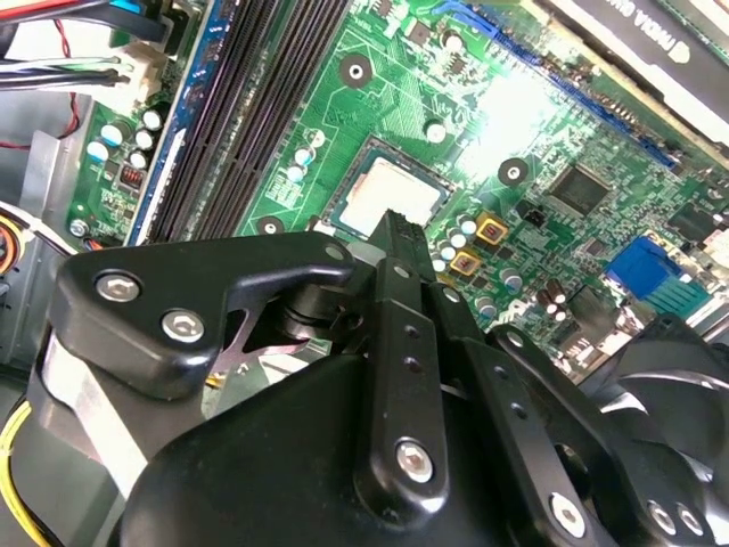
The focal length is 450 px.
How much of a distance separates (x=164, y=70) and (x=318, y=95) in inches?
2.24

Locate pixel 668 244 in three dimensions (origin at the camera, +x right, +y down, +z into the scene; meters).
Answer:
(0.136, -0.012, 0.200)

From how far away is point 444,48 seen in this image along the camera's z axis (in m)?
0.16

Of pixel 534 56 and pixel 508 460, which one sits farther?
pixel 534 56

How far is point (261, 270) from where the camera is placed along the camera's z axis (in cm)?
9.4

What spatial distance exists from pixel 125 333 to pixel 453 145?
0.15m

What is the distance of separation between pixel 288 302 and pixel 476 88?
0.11 m

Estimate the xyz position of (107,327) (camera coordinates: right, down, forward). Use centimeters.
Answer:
(-3.7, 0.8, 6.5)

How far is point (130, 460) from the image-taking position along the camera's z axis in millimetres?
63

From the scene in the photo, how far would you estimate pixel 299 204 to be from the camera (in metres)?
0.20

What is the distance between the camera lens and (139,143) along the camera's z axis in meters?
0.17

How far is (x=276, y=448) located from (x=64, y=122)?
192 mm

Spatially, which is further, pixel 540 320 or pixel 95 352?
pixel 540 320

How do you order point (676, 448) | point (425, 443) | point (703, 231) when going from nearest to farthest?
point (425, 443) < point (676, 448) < point (703, 231)

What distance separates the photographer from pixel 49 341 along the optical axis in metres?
0.07

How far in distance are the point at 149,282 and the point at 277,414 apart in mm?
31

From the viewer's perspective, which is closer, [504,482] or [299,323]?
[504,482]

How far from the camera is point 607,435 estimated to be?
97mm

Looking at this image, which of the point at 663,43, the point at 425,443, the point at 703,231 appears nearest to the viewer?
the point at 425,443

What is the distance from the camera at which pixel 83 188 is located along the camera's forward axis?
0.19m

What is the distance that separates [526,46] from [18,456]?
0.29m

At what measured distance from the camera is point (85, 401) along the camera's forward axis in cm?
7.1

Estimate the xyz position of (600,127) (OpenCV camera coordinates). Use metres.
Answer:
(0.093, -0.056, 0.175)
